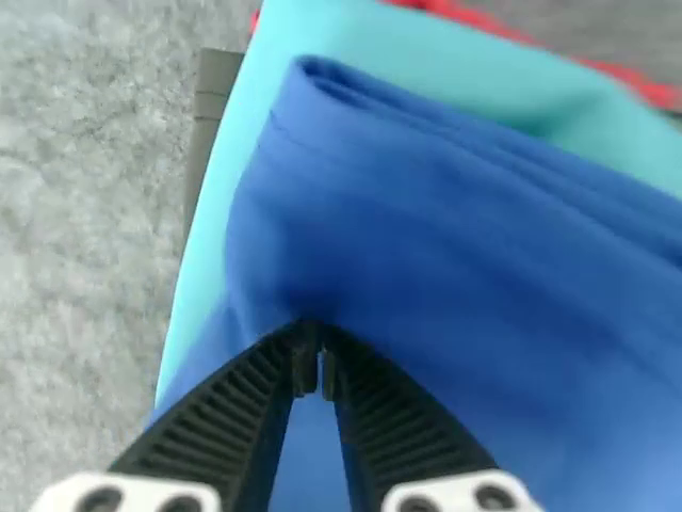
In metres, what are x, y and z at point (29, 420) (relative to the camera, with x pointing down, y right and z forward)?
(0.069, -0.136, 0.202)

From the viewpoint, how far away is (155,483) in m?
0.07

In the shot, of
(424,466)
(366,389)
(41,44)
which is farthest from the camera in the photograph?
(41,44)

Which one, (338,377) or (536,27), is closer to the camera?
(338,377)

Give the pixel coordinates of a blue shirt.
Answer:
[449,246]

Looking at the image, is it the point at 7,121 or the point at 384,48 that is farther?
the point at 7,121

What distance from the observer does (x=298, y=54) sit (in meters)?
0.12

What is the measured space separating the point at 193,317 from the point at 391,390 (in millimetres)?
60

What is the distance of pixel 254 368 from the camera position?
0.11 metres

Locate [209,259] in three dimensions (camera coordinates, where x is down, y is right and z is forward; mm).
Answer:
(1, -39, 132)

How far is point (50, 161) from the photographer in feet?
0.56

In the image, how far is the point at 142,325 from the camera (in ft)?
0.62

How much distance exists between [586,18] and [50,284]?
21.4cm

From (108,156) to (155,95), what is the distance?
2.8cm

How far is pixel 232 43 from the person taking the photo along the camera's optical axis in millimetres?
160

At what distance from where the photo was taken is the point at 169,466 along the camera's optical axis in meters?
0.08

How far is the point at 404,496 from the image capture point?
0.239 feet

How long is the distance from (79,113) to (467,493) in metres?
0.17
